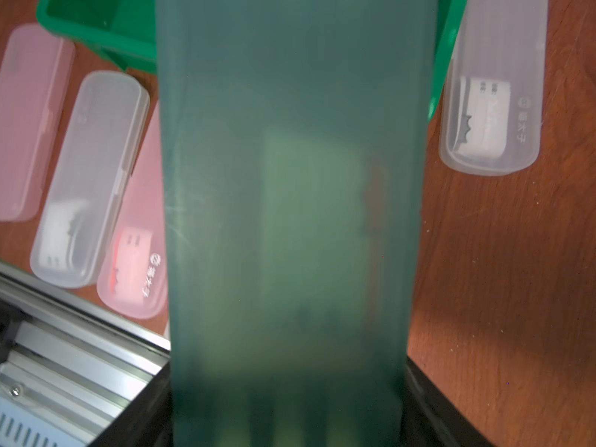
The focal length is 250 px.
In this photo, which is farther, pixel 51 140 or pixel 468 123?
pixel 51 140

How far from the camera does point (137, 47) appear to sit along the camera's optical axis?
21.9 centimetres

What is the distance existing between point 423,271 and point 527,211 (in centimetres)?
11.1

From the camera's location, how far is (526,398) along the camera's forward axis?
22.3 centimetres

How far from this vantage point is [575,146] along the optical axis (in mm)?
245

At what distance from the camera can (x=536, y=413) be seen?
22.2 centimetres

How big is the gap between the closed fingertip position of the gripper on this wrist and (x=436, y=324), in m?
0.193

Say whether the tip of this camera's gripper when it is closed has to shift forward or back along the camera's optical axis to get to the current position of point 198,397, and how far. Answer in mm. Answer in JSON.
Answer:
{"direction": "back", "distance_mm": 30}

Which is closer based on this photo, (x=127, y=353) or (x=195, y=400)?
(x=195, y=400)

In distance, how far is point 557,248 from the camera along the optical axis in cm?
23.5

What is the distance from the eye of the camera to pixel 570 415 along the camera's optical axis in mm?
220

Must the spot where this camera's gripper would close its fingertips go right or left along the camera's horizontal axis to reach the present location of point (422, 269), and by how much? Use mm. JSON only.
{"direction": "right", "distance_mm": 119}

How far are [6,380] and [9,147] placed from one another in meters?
0.231

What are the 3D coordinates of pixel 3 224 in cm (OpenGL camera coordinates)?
(-33.2, -0.2, -27.2)

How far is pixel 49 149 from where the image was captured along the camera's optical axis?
0.907ft

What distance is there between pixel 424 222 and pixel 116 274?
1.000 ft

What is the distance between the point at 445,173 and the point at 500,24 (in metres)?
0.159

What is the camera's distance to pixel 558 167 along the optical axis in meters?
0.244

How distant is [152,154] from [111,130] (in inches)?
2.12

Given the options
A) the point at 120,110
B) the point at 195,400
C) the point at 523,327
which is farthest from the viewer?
the point at 120,110

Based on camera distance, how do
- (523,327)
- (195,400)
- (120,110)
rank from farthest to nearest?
(120,110) → (523,327) → (195,400)

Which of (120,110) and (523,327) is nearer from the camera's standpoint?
(523,327)

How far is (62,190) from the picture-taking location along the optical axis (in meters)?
0.255

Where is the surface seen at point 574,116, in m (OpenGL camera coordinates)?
(0.268, 0.096, -0.249)

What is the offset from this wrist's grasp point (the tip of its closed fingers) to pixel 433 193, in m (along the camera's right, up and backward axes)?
(0.134, 0.077, -0.152)

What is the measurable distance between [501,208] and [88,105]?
437 millimetres

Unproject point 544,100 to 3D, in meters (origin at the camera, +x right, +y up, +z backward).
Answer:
(0.244, 0.113, -0.254)
